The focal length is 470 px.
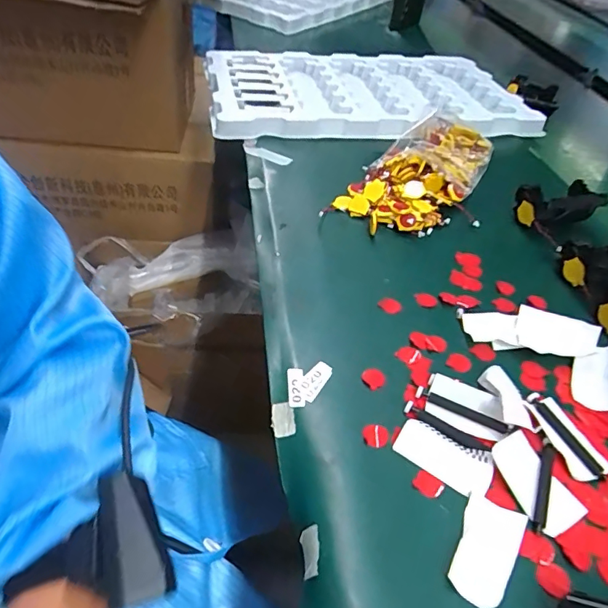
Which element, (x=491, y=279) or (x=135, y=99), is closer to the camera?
(x=491, y=279)

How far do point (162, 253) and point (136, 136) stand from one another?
0.761 feet

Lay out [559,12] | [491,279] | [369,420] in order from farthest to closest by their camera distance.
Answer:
[559,12] → [491,279] → [369,420]

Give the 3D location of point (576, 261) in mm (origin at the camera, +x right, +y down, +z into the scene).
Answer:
(228, -35, 405)

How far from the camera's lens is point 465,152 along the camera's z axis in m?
0.55

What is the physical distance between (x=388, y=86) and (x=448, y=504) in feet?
1.90

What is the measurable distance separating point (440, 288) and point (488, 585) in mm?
223

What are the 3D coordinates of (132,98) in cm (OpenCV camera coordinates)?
(-32.0, -38.3, 88.1)

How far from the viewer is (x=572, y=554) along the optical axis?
251mm

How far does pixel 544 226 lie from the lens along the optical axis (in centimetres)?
45.9

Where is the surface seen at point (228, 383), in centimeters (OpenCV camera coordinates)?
(-14.8, 15.5, 90.1)

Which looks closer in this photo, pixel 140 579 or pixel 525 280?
pixel 140 579

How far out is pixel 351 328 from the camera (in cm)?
35.6

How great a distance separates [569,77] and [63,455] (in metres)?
1.05

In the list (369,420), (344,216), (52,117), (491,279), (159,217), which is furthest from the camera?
(159,217)

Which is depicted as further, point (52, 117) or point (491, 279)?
point (52, 117)

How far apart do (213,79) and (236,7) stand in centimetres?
40.7

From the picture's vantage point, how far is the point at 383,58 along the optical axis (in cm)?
76.7

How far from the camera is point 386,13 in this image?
1.01 m

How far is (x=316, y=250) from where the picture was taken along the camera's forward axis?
17.05 inches

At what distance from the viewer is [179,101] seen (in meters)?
0.95

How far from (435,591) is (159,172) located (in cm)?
89.6

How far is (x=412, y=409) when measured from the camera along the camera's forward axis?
0.996ft
